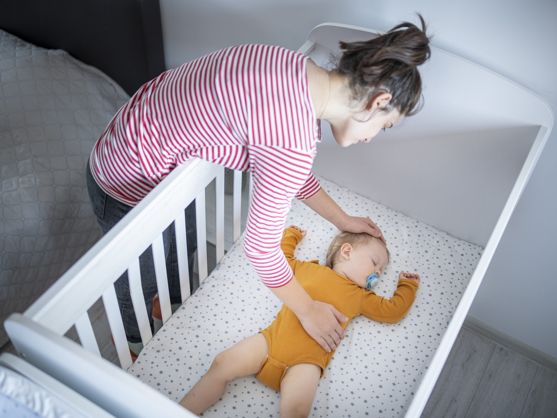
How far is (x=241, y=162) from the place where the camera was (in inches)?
31.7

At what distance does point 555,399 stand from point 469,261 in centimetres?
60

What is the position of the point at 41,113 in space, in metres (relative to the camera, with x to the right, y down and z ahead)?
(-0.81, -0.32, 1.44)

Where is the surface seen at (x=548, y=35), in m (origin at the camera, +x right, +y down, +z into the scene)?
(0.61, -0.39, 0.98)

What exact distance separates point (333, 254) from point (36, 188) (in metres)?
0.93

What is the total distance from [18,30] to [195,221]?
1142 millimetres

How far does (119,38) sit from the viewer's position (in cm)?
149

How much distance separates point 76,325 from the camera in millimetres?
747

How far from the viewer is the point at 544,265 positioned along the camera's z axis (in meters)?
1.32

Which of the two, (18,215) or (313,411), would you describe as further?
(18,215)

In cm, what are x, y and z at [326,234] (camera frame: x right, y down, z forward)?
(15, 8, 133)

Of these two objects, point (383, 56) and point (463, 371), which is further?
point (463, 371)

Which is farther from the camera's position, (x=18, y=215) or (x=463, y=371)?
(x=463, y=371)

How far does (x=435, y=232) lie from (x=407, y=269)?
0.19 m

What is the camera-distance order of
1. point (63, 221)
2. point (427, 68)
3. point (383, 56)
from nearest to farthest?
point (383, 56) < point (427, 68) < point (63, 221)

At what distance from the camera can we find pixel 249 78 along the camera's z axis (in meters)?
0.69

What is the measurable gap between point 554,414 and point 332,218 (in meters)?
1.00

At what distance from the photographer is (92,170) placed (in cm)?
94

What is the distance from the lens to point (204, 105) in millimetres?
721

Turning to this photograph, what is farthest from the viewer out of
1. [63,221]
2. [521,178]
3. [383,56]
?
[63,221]

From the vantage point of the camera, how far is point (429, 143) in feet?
4.14

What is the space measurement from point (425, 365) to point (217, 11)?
4.10 feet

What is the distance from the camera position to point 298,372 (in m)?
0.96
